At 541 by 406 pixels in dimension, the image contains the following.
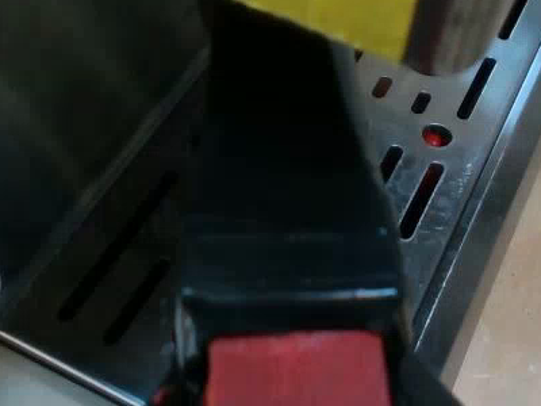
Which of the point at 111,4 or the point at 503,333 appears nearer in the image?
the point at 111,4

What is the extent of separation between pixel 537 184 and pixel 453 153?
8.8cm

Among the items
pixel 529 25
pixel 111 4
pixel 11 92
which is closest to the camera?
pixel 11 92

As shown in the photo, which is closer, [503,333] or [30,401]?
[30,401]

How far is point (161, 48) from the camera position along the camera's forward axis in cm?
28.4

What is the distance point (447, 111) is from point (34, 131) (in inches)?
6.15

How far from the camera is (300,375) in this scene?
0.276 ft

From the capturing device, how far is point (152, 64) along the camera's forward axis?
0.923ft

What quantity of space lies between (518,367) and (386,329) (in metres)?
0.238

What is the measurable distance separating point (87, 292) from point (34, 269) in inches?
0.71

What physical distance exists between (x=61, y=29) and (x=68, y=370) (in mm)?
96

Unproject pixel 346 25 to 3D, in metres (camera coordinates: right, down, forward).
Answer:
(0.008, -0.018, 0.082)

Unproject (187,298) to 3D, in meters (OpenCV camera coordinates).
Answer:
(-0.009, 0.010, 0.086)

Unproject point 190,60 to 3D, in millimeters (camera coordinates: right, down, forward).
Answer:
(-30, -54, 309)

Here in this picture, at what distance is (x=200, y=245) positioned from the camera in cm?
9.0

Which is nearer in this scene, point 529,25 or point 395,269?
point 395,269

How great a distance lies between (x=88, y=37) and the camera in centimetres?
23.7

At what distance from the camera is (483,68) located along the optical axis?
1.083 feet

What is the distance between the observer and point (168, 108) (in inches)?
11.83

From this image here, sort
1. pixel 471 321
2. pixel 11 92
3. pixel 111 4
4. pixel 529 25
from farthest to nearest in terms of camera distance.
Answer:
pixel 529 25 > pixel 471 321 > pixel 111 4 > pixel 11 92

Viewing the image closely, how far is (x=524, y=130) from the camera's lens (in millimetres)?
311

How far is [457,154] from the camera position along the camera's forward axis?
0.978 ft

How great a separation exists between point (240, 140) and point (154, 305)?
0.512 ft
